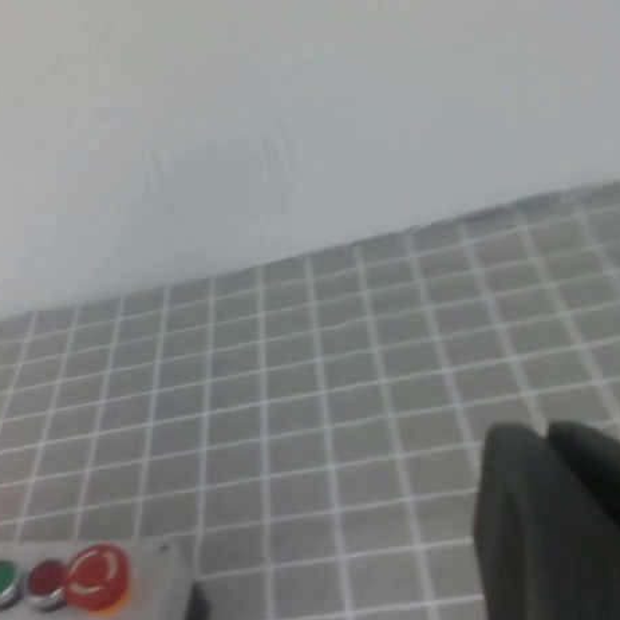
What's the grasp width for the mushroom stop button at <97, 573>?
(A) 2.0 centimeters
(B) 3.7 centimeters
B
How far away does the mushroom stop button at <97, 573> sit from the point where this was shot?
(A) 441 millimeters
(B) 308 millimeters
A
